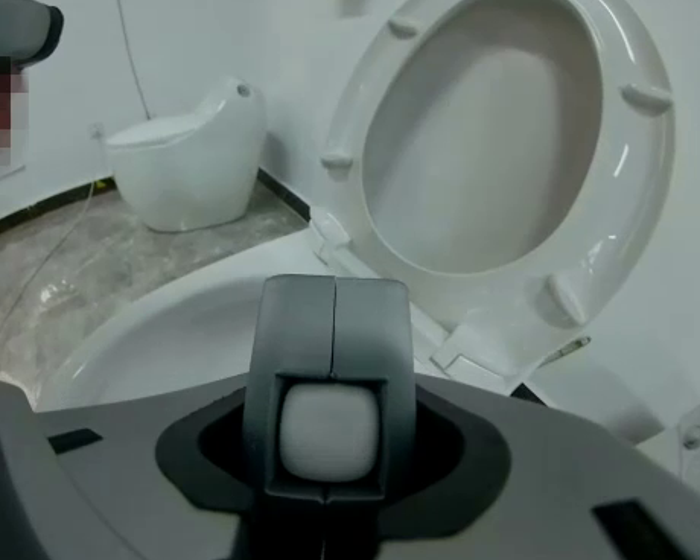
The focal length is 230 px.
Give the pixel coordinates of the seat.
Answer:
(610,93)

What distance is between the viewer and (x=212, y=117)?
587mm

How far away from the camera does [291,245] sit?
343 millimetres

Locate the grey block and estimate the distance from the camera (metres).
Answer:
(329, 425), 0.068 metres

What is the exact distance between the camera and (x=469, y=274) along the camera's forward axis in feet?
0.615

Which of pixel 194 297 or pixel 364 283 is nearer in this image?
pixel 364 283

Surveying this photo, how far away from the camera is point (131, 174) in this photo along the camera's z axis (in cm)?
56.0

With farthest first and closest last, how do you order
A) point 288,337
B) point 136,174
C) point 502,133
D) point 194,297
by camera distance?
1. point 136,174
2. point 194,297
3. point 502,133
4. point 288,337

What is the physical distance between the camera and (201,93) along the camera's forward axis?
38.08 inches

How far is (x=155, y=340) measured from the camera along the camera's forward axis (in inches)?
8.24

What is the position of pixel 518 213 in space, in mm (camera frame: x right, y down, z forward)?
(167, -62, 196)

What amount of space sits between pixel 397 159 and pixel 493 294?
0.617 feet

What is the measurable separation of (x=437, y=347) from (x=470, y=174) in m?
0.188

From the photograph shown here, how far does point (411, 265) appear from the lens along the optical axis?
22.3cm

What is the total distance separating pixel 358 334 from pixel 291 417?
35 mm

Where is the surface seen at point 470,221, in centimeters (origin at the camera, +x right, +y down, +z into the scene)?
(13.4, -6.2, 23.4)

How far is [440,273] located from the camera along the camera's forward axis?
0.673 ft

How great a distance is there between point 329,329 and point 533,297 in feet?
0.593

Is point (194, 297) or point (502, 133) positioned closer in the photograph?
point (502, 133)
